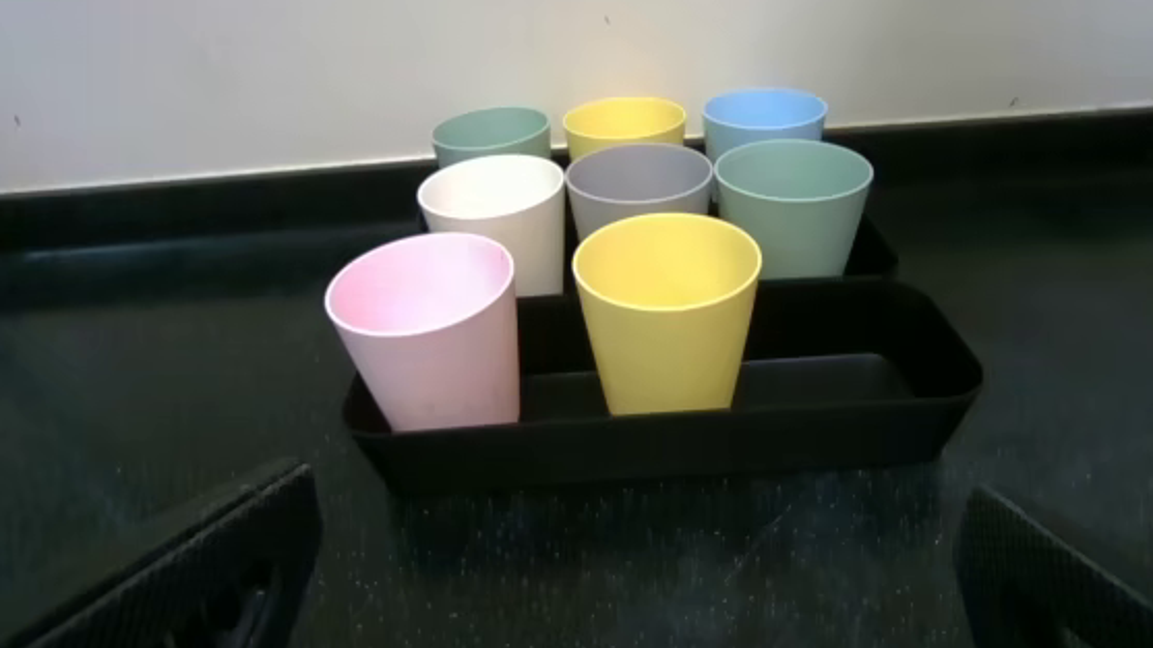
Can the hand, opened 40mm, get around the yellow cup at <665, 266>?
Nope.

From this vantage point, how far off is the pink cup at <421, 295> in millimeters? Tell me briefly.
In this image, the depth of the pink cup at <421, 295> is roughly 320mm.

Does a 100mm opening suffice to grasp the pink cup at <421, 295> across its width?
Yep.

